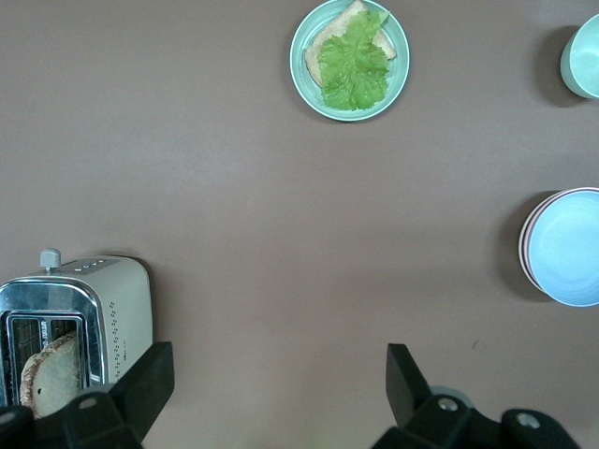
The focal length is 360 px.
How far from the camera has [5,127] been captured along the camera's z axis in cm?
63.3

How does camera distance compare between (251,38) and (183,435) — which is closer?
(251,38)

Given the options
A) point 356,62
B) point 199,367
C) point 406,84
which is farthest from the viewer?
point 199,367

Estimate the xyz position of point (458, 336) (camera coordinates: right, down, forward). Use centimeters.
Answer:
(29.3, 20.3, 67.8)

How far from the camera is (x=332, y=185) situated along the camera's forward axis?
2.119 feet

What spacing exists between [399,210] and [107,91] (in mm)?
555

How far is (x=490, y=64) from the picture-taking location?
2.047 feet

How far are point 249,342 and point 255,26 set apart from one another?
1.847 feet

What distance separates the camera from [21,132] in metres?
0.634

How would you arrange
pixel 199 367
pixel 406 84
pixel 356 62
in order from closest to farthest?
pixel 356 62
pixel 406 84
pixel 199 367

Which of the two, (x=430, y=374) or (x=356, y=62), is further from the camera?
(x=430, y=374)

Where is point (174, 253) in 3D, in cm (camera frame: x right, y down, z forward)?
(-23.3, 4.5, 65.9)

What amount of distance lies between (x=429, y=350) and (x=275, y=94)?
1.794 feet

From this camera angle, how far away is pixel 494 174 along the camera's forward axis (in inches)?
25.39

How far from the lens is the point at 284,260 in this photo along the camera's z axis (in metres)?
0.660

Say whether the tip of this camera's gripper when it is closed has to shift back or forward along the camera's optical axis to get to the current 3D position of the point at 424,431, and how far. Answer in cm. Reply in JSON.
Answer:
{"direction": "back", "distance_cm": 7.4}

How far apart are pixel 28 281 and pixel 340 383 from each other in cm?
53.4

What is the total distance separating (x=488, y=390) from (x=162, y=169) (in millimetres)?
736

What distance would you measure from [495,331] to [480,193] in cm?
26.3

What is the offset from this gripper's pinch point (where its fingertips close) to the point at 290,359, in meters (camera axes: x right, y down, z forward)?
(-0.012, 0.185, 0.517)

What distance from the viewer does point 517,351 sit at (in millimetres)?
682

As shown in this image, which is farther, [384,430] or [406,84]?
[384,430]

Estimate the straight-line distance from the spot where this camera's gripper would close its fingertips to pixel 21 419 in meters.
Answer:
0.094

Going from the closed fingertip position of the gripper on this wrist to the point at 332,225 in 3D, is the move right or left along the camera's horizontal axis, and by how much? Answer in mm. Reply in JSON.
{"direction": "right", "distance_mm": 65}

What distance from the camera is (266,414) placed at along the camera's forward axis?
2.280ft

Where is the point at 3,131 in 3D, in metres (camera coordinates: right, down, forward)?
(-0.526, -0.171, 0.633)

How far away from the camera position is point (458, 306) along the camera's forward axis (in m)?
0.671
